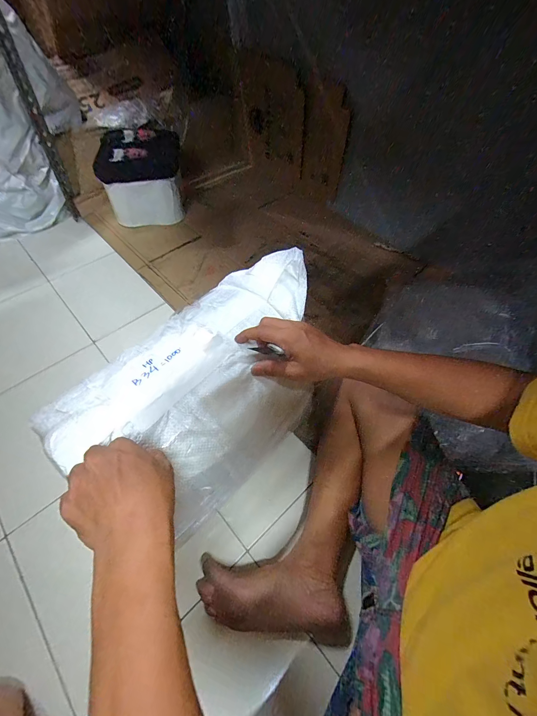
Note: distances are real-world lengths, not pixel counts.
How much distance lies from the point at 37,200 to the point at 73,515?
1130mm

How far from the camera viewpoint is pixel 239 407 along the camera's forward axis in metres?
0.383

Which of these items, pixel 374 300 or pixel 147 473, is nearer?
pixel 147 473

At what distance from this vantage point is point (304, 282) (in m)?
0.447

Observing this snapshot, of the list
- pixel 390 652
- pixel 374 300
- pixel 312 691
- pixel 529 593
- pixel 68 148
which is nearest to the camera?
pixel 529 593

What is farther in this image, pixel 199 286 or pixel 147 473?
pixel 199 286

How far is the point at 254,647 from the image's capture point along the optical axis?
443 mm

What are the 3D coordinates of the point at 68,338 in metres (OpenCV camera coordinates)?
(-0.526, -0.049, 0.760)

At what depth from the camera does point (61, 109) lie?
0.923 meters

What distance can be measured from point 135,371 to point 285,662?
492mm

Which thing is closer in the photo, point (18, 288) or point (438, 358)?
point (438, 358)

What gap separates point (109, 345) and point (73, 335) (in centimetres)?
12.1

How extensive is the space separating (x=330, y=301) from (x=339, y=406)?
0.354m

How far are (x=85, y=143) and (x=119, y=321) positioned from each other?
0.699m

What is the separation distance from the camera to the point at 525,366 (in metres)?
0.622

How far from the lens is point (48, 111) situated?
885mm

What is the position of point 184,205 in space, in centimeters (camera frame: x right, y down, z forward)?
(-27.8, -50.2, 96.8)

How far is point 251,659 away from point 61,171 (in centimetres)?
136.1

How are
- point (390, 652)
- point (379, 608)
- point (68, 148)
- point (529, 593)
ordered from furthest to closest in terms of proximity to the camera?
1. point (68, 148)
2. point (379, 608)
3. point (390, 652)
4. point (529, 593)

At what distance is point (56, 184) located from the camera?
96.6 centimetres

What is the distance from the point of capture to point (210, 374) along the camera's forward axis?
37.6cm

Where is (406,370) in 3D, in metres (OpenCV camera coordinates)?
(0.173, 0.017, 0.369)

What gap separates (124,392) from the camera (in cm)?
35.5
